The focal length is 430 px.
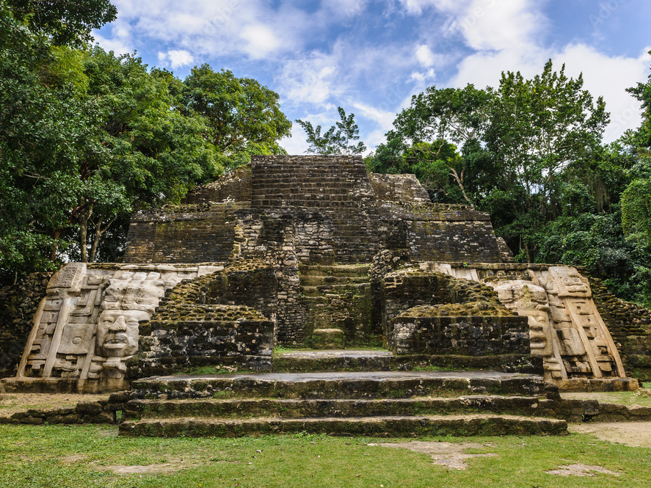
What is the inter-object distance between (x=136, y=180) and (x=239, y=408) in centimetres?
1099

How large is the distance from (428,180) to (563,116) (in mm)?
6498

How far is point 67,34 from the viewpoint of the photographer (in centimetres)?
796

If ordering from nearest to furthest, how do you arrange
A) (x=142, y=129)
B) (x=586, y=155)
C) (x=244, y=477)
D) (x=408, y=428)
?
(x=244, y=477) < (x=408, y=428) < (x=142, y=129) < (x=586, y=155)

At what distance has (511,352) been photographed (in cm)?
500

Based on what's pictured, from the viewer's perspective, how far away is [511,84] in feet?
69.8

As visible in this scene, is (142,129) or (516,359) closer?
(516,359)

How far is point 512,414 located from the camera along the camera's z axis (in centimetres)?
397

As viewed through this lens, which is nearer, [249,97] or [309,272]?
[309,272]

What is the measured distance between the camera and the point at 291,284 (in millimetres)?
7481

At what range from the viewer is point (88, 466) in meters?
2.84

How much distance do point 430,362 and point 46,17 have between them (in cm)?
892

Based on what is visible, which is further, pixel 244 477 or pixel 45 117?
pixel 45 117

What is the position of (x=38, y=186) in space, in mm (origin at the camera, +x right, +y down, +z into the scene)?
(-4974, -992, 7225)

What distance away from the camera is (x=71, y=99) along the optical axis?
756cm

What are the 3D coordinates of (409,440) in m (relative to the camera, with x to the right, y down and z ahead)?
(0.69, 1.62, 3.53)

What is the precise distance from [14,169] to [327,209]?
7618 millimetres

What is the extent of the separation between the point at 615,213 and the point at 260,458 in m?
15.8

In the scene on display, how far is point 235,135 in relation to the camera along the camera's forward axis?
869 inches

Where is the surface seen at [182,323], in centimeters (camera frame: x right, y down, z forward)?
(-163, 91, 479)

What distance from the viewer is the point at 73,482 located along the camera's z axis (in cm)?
253

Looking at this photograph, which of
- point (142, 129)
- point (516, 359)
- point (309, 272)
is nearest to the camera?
point (516, 359)

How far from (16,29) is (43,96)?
1.08 meters
